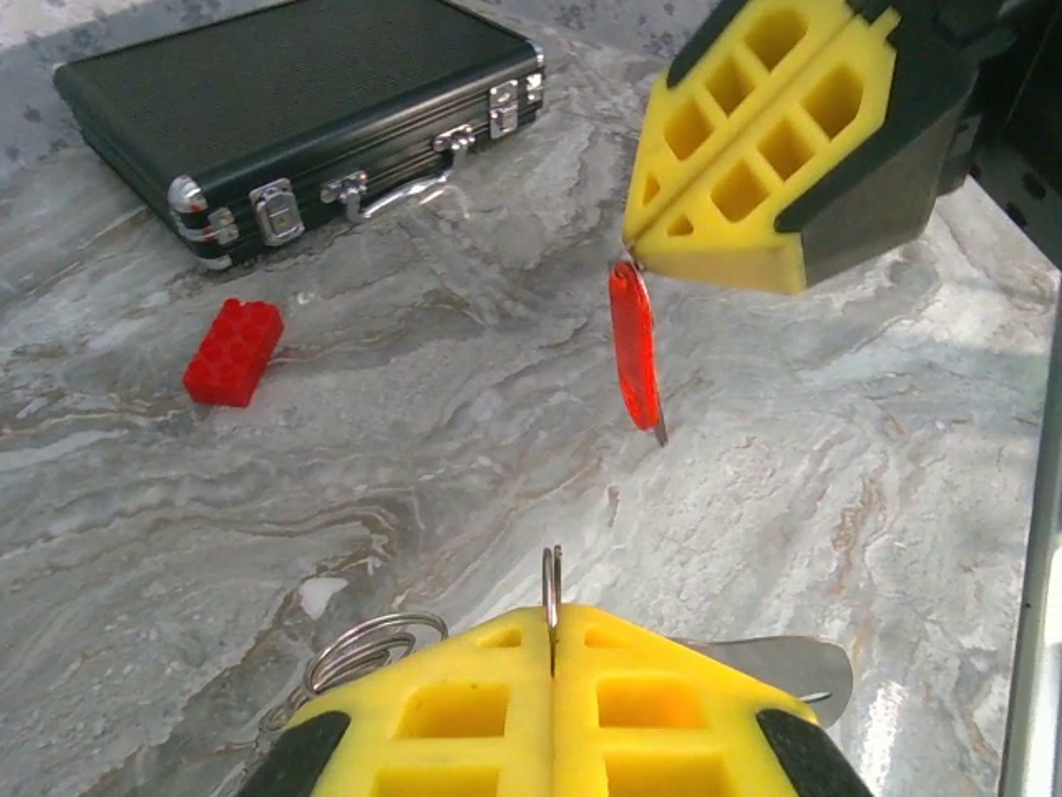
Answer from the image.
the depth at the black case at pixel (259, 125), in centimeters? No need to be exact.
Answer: 41 centimeters
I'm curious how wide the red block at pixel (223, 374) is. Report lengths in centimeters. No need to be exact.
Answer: 4 centimeters
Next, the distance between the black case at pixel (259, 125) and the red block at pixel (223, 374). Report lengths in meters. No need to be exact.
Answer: 0.17 meters
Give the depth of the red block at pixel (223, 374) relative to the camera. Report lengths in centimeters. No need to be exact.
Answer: 35 centimeters
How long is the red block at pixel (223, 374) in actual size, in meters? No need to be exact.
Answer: 0.06 meters
